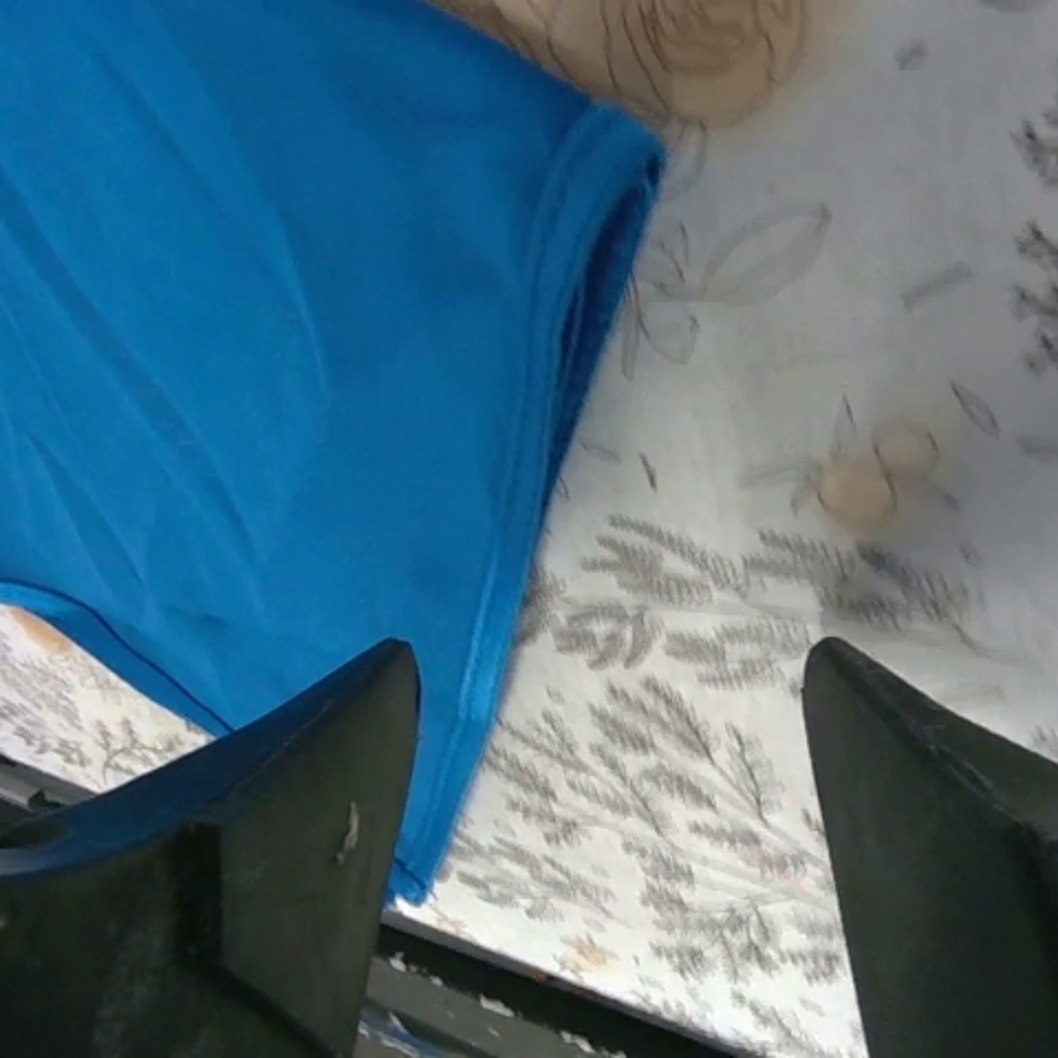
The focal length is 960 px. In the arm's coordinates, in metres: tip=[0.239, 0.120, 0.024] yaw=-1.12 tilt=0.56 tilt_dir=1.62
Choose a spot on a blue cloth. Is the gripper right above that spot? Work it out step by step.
Blue cloth: pixel (168, 263)
Where the gripper would land: (677, 575)
Gap right in the picture ≈ -0.110 m
Gap up in the picture ≈ 0.037 m
Picture right, in the arm's axes = (cos(yaw), sin(yaw)) = (cos(-1.12), sin(-1.12)) = (0.436, -0.900)
Picture up, in the arm's axes = (-sin(yaw), cos(yaw)) = (0.900, 0.436)
Move = gap right × picture right + gap up × picture up = -0.110 × (0.436, -0.900) + 0.037 × (0.900, 0.436) = (-0.015, 0.115) m
Target = tip + move = (0.239, 0.120) + (-0.015, 0.115) = (0.224, 0.235) m
Distance to move = √((-0.015)² + 0.115²) = 0.116 m
Lined up (within 0.02 m)? 0.116 ≥ 0.02, so no
